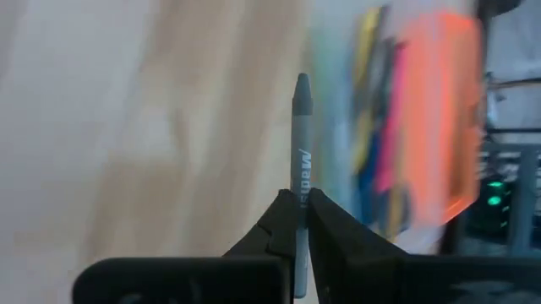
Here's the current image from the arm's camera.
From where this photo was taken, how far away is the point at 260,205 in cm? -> 18.0 centimeters
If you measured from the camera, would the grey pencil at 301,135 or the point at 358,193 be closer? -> the grey pencil at 301,135
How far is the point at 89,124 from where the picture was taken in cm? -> 12.0 centimeters
